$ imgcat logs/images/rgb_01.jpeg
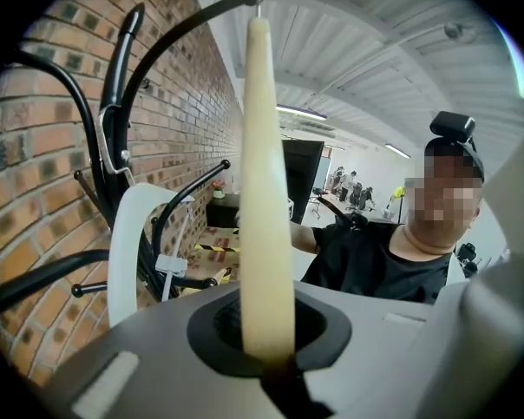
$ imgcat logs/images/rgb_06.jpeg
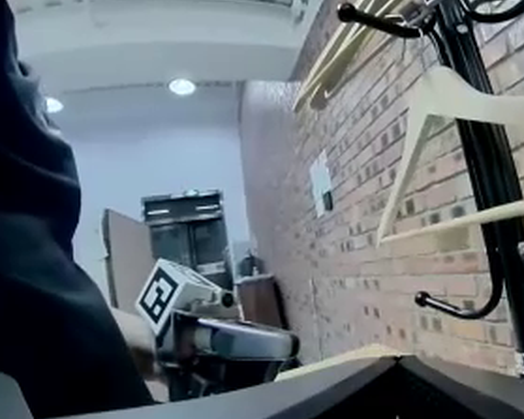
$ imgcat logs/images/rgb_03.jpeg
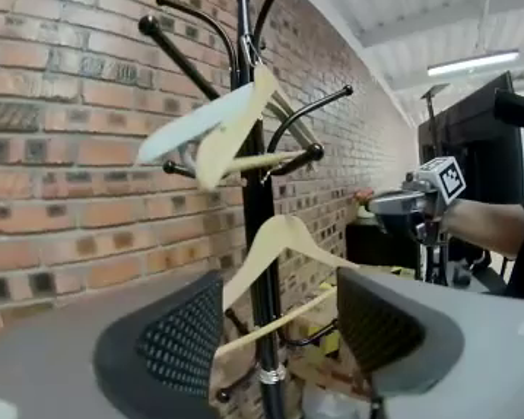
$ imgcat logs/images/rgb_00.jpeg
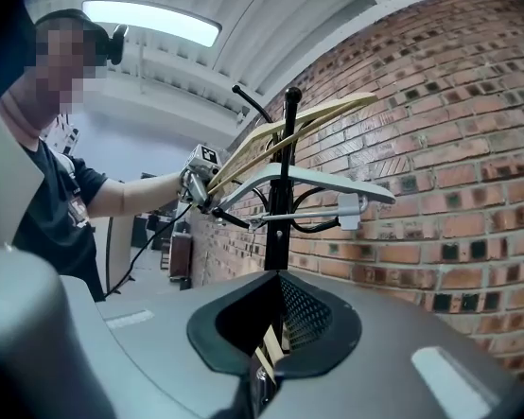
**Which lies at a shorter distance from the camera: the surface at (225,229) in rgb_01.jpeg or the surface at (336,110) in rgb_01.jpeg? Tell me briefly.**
Looks like the surface at (225,229) in rgb_01.jpeg.

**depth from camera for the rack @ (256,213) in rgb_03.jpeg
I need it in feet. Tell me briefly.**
Around 1.1 feet.

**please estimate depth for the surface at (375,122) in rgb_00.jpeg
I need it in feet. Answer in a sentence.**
That's 1.1 feet.

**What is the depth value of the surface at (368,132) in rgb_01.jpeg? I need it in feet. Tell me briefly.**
Looks like 10.7 feet.

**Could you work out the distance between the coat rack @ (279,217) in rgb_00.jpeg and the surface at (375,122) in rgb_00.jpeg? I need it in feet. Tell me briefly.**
Best guess: 1.5 feet.

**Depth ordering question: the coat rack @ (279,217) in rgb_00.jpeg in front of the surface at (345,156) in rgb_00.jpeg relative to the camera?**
yep

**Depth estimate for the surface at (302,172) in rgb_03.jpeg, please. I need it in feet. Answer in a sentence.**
The camera is 3.0 feet from the surface at (302,172) in rgb_03.jpeg.

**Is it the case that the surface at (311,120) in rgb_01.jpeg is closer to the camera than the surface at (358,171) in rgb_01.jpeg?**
yep

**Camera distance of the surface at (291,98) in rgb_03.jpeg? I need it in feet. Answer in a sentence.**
I'd say 2.8 feet.

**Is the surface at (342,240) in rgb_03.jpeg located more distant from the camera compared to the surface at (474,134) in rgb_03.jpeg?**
yep

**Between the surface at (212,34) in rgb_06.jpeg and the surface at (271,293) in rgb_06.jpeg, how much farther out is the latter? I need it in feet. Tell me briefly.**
Roughly 4.6 feet.

